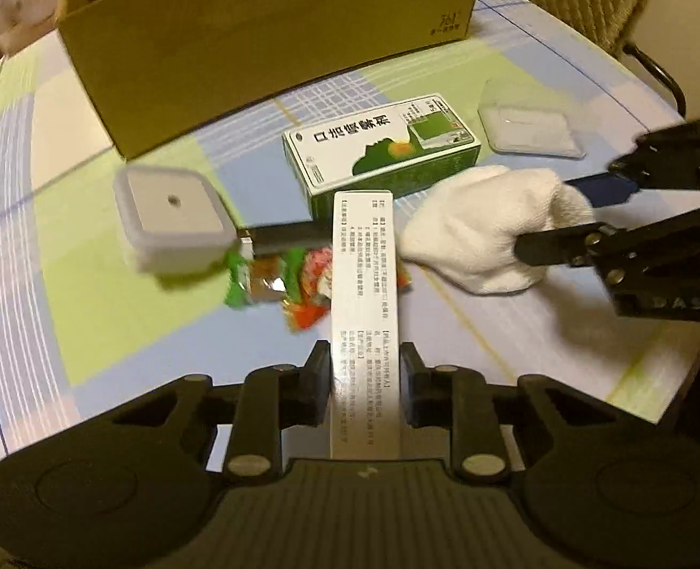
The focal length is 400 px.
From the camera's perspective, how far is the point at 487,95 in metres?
0.298

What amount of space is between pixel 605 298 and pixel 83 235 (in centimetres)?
35.1

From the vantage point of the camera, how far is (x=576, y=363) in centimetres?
20.5

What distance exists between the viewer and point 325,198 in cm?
21.9

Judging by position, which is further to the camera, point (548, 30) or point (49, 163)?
point (548, 30)

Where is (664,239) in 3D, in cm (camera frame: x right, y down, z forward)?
(11.7, -1.4, 11.5)

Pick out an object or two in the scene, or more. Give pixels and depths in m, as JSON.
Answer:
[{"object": "long white printed carton", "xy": [364, 288], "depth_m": 0.152}]

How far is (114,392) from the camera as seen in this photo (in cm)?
19.1

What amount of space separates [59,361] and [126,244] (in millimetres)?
99

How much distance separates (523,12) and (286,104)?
339mm

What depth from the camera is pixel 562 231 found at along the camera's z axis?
16.3 centimetres

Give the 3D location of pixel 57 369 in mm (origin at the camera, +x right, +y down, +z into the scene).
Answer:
(-178, 55, 193)

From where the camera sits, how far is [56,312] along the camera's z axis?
0.208 metres

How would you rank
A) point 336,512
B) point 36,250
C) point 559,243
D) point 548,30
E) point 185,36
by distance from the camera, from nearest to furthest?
point 336,512 → point 559,243 → point 185,36 → point 36,250 → point 548,30

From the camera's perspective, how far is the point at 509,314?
8.56 inches

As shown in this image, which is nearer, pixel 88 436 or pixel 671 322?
pixel 88 436

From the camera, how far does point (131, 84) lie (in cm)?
20.6

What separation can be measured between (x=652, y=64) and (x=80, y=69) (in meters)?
0.679
